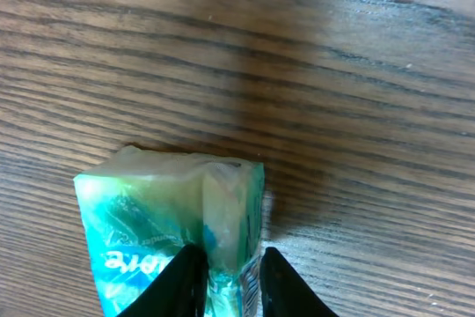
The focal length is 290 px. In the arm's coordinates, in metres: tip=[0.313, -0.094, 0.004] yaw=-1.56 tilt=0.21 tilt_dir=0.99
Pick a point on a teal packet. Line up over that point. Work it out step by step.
Teal packet: pixel (164, 201)
Where the gripper would land: (227, 260)
Error right in the image ≈ -0.018 m
Error up in the image ≈ 0.023 m
Image right, in the arm's axes = (cos(yaw), sin(yaw)) = (cos(-1.56), sin(-1.56)) = (0.011, -1.000)
Image up, in the arm's axes = (-sin(yaw), cos(yaw)) = (1.000, 0.011)
Move = error right × image right + error up × image up = -0.018 × (0.011, -1.000) + 0.023 × (1.000, 0.011) = (0.023, 0.018) m
New position = tip + move = (0.313, -0.094) + (0.023, 0.018) = (0.336, -0.076) m
Distance to move = √(0.023² + 0.018²) = 0.029 m
Lined up already (within 0.02 m)? 0.029 ≥ 0.02, so no
